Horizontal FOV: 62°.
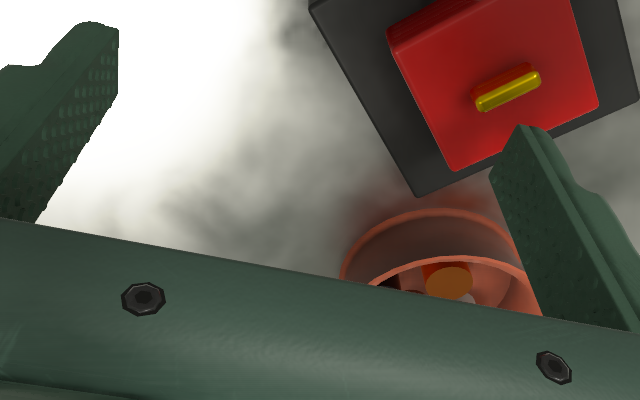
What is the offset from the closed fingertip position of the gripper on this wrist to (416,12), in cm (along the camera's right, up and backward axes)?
(3.1, 3.6, -2.4)

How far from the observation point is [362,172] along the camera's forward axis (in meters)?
0.233

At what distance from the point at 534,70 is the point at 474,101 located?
0.019 metres

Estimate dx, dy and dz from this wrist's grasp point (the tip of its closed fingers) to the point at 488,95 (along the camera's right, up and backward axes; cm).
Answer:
(5.1, 0.6, -1.0)

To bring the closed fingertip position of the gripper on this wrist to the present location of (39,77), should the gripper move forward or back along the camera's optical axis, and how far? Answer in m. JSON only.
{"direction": "back", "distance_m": 0.042}

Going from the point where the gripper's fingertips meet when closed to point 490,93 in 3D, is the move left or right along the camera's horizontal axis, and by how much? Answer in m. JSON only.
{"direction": "right", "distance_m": 0.051}

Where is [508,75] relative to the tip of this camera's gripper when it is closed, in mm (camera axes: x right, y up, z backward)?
(57, 12, -11)

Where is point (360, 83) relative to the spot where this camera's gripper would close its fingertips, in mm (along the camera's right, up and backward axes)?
(14, 16, -39)

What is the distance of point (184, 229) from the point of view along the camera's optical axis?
25.1cm

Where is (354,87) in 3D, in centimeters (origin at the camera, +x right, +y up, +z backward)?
(1.2, 4.0, -19.0)

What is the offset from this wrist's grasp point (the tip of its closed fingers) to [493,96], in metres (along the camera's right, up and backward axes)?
(0.052, 0.005, -0.010)

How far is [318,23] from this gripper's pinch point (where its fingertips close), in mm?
42

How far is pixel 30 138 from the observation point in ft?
0.314

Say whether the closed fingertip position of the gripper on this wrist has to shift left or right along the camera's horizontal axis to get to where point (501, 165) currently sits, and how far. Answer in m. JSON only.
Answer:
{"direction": "right", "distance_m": 0.053}

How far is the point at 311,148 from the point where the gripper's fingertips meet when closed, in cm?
7.5

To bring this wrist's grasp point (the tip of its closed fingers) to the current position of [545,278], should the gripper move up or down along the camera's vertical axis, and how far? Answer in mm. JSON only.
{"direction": "down", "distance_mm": 44}

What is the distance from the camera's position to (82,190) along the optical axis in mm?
237

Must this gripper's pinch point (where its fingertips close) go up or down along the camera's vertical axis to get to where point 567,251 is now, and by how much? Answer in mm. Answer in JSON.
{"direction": "down", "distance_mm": 37}
